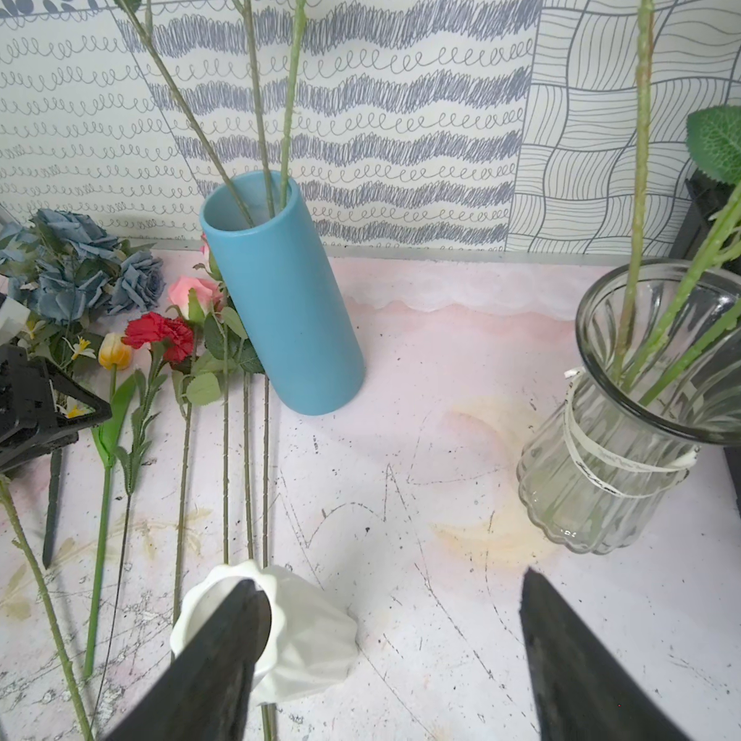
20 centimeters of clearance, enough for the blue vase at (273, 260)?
Yep.

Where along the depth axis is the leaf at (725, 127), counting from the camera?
Close to 20 centimeters.

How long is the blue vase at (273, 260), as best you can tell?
I'd put the blue vase at (273, 260) at 21 centimeters.

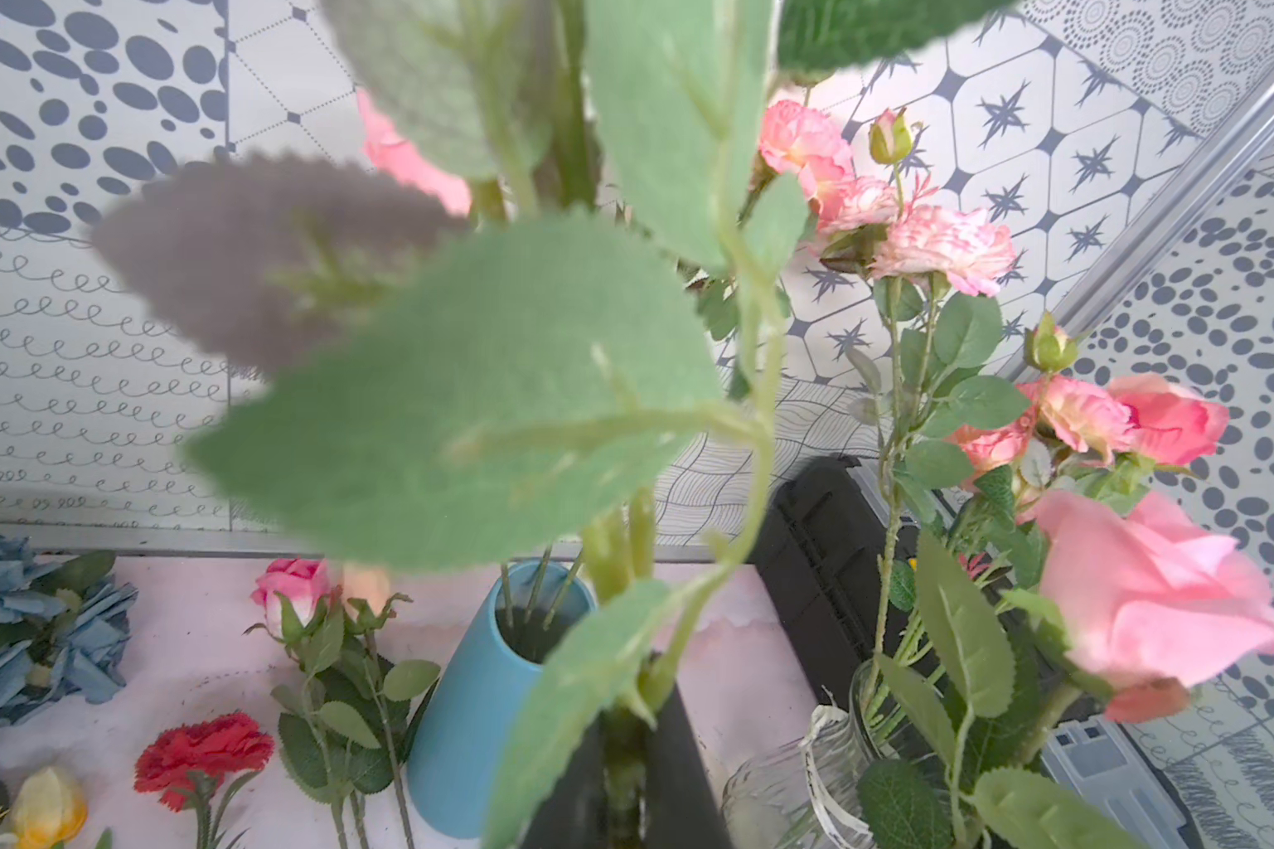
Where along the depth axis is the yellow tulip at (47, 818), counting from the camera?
Close to 33 centimeters.

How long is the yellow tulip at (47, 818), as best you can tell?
I'd put the yellow tulip at (47, 818) at 4 centimeters.

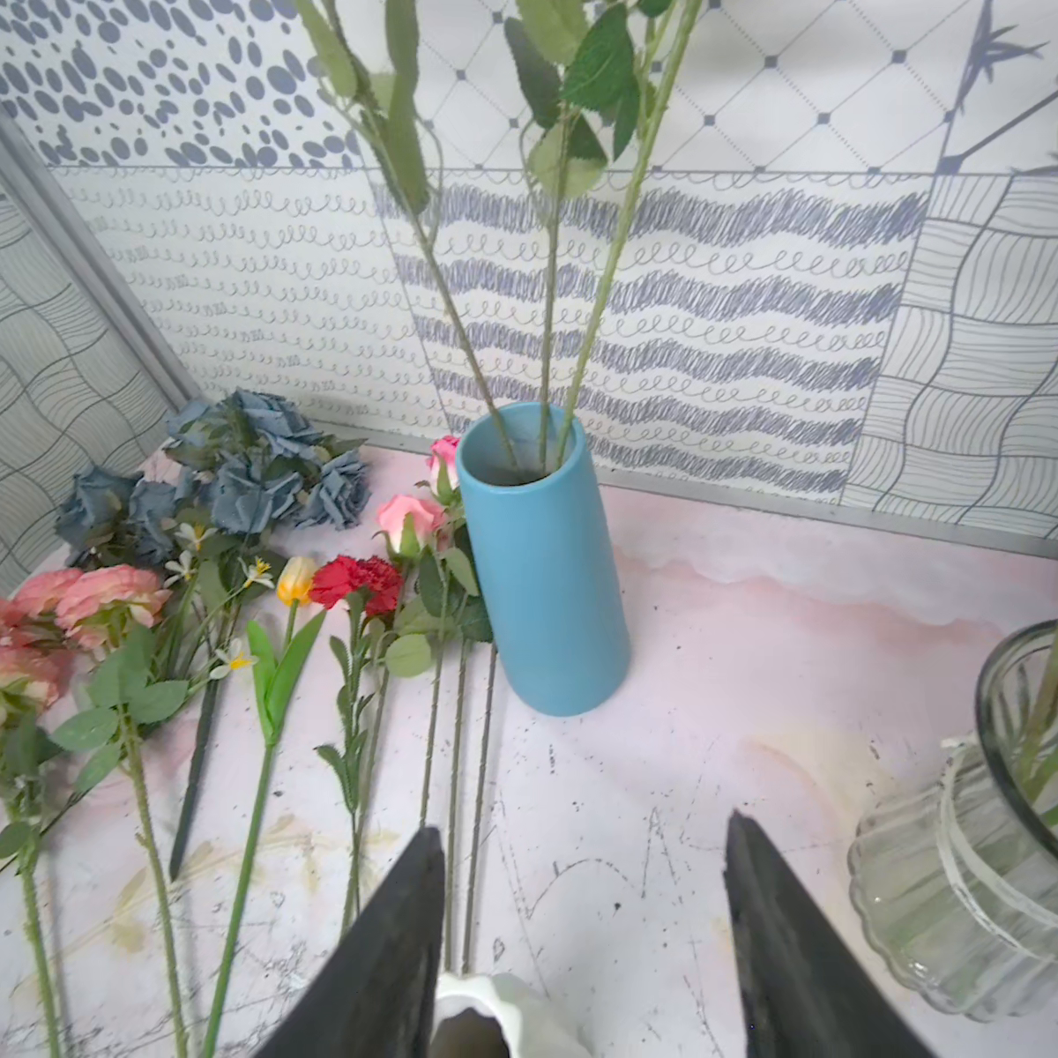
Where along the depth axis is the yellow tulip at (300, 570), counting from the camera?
Close to 52 centimeters.

